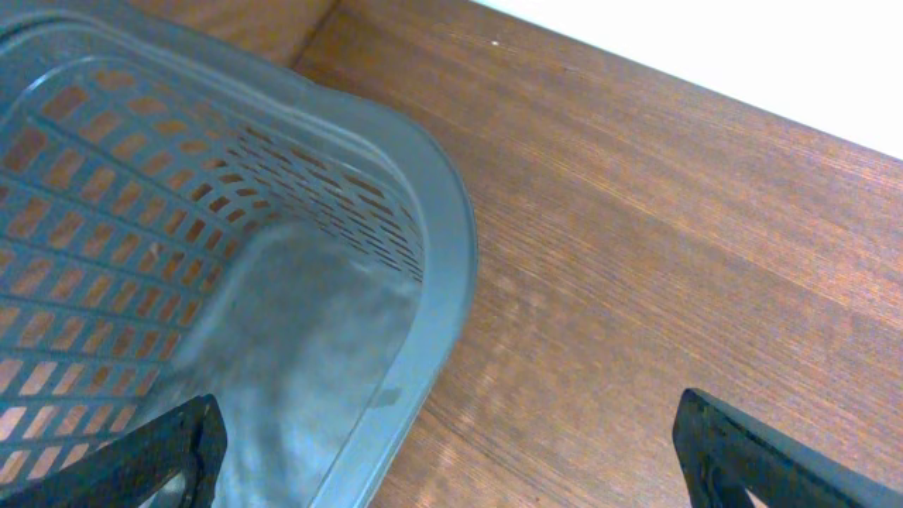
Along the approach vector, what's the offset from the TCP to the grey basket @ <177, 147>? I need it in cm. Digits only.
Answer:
27.4
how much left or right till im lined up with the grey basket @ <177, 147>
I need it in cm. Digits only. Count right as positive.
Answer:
-21.0
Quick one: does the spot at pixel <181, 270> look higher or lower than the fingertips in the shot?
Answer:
higher
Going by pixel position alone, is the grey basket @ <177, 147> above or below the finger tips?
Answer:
above
